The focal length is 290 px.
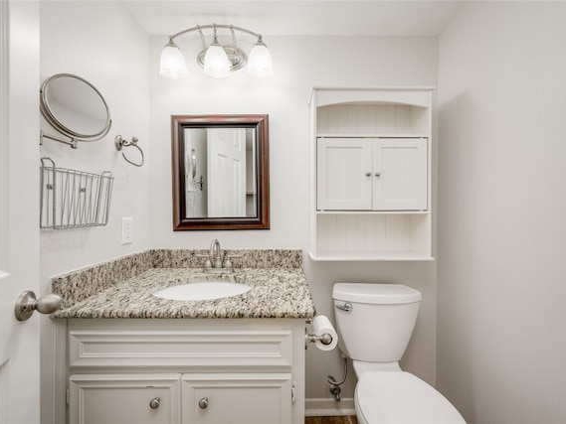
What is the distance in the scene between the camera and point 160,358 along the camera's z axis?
96 cm

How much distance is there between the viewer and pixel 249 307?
963 mm

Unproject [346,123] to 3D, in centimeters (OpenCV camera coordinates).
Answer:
(35, -49, 158)

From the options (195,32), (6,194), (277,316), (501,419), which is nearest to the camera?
(6,194)

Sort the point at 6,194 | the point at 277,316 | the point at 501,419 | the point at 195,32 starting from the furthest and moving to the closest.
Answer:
the point at 195,32 > the point at 501,419 > the point at 277,316 > the point at 6,194

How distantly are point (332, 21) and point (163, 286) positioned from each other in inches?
60.7

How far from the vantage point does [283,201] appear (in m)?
1.60

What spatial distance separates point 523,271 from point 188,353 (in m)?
1.22

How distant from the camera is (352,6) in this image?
1.37 meters

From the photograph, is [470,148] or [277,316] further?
[470,148]

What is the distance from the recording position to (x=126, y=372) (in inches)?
37.6

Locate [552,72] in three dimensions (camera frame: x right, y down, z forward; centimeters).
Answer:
(87, -45, 93)

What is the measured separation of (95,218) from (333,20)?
146 cm

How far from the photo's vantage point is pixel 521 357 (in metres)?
1.04

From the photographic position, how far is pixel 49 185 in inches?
35.7

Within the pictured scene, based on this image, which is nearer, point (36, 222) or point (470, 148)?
point (36, 222)

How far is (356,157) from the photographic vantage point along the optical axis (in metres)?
1.40

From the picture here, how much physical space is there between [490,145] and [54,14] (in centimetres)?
168

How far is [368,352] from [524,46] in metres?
1.40

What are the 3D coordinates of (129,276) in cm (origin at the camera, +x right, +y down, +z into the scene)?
(-72, 31, 135)

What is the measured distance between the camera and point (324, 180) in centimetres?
140

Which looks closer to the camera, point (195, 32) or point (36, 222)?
point (36, 222)

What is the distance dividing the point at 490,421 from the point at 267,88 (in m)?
1.85
